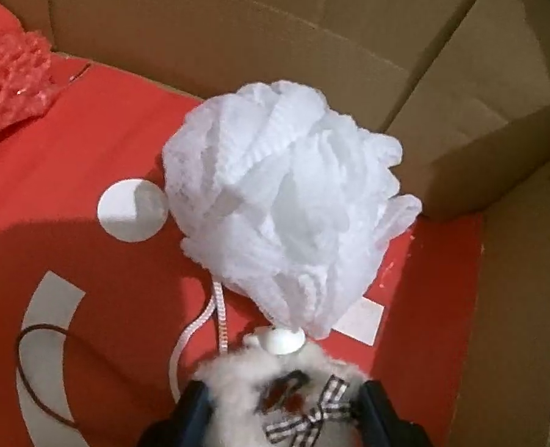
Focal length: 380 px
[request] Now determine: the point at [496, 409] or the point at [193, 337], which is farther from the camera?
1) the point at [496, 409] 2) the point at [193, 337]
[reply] 2) the point at [193, 337]
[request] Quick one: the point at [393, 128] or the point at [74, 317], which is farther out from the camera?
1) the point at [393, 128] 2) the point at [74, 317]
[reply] 1) the point at [393, 128]
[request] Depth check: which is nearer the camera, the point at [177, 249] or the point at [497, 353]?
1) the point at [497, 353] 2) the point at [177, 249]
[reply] 1) the point at [497, 353]
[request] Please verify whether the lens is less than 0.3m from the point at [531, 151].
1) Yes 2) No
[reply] 1) Yes
